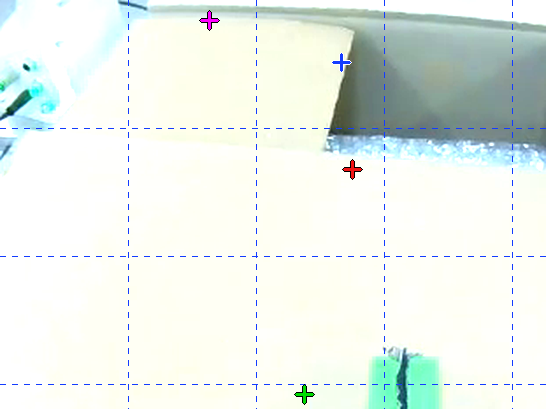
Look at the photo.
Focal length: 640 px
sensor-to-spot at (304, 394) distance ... 16.5 centimetres
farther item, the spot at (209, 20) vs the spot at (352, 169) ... the spot at (209, 20)
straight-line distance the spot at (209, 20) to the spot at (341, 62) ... 8.5 centimetres
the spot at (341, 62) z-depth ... 29.7 centimetres
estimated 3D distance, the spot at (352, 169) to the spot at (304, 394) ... 8.3 centimetres
